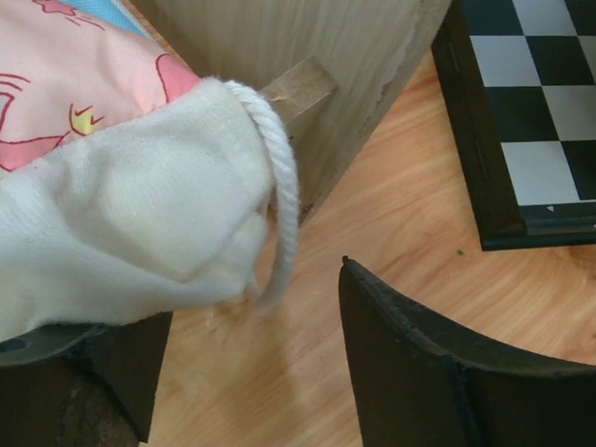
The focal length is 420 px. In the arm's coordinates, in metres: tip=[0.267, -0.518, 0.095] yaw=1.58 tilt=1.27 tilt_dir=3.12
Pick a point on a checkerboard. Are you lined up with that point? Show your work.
Checkerboard: at (565, 36)
Spot straight below the gripper: (257, 268)
Gap right in the image ≈ 0.189 m
Gap up in the image ≈ 0.159 m
Image right, in the arm's axes = (cos(yaw), sin(yaw)) = (cos(1.58), sin(1.58)) = (-0.009, 1.000)
Image up, in the arm's axes = (-sin(yaw), cos(yaw)) = (-1.000, -0.009)
Move = gap right × image right + gap up × image up = 0.189 × (-0.009, 1.000) + 0.159 × (-1.000, -0.009) = (-0.161, 0.188) m
Goal = tip + move = (0.267, -0.518) + (-0.161, 0.188) = (0.106, -0.330) m
Distance to move = √((-0.161)² + 0.188²) = 0.248 m
Lined up (within 0.02 m)? 0.248 ≥ 0.02, so no
